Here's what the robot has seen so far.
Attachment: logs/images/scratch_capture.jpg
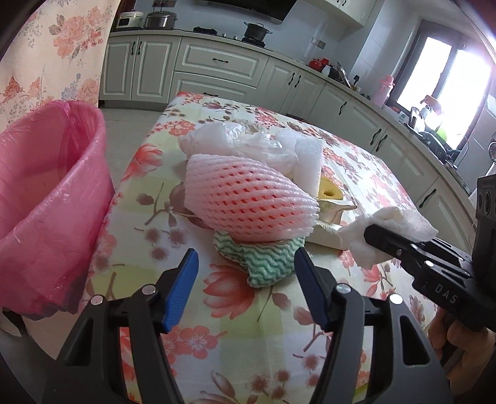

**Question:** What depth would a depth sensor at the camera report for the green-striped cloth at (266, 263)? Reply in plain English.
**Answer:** Along the camera's viewing axis, the green-striped cloth at (266, 263) is 14.7 centimeters out.

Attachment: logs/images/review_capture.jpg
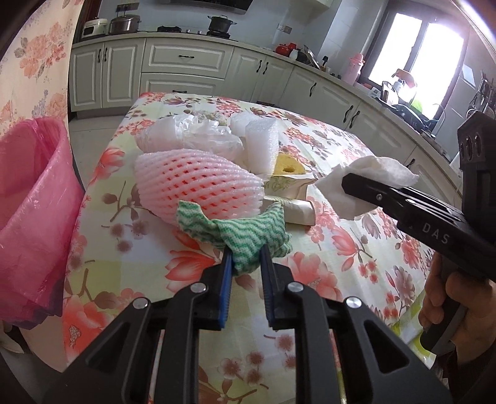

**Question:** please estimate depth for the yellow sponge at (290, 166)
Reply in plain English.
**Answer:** From the lens, the yellow sponge at (290, 166) is about 25.8 centimeters away.

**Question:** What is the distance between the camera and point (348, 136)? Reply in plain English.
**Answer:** Measured from the camera, point (348, 136) is 62.5 centimeters away.

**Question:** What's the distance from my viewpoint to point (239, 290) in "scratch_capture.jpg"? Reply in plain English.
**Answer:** The range from the camera to point (239, 290) in "scratch_capture.jpg" is 15.8 centimeters.

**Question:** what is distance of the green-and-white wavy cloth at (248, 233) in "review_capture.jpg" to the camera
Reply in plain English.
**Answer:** The green-and-white wavy cloth at (248, 233) in "review_capture.jpg" lies at roughly 11.8 centimeters from the camera.

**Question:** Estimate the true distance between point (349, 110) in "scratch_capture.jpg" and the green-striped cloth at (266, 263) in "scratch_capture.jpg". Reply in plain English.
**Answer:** A straight line from point (349, 110) in "scratch_capture.jpg" to the green-striped cloth at (266, 263) in "scratch_capture.jpg" would be 143.7 centimeters long.

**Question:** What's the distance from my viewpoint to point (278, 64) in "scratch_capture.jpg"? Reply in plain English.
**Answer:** The estimated depth of point (278, 64) in "scratch_capture.jpg" from the camera is 126.9 centimeters.

